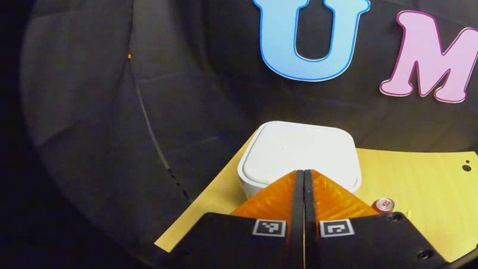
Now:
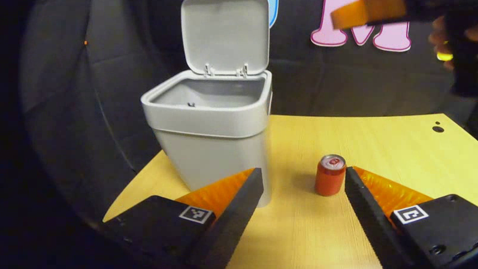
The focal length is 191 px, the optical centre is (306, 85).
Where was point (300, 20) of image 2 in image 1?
[372, 65]
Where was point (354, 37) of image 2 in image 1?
[419, 89]
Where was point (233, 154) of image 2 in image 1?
hidden
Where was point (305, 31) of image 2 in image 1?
[375, 77]
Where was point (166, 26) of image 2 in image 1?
[225, 51]
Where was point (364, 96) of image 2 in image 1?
[413, 136]
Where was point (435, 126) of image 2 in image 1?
[464, 164]
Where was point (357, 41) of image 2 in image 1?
[421, 93]
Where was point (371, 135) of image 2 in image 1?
[412, 172]
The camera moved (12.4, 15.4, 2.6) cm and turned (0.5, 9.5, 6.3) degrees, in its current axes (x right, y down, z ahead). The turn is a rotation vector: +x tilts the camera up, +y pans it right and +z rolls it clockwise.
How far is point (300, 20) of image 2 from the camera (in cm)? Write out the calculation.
Same point in image 1: (372, 65)
Lens distortion: too large to triangulate
Depth by eye ≈ 56.5 cm
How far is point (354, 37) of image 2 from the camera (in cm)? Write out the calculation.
Same point in image 1: (419, 89)
Lens distortion: too large to triangulate
Depth by eye ≈ 59.2 cm
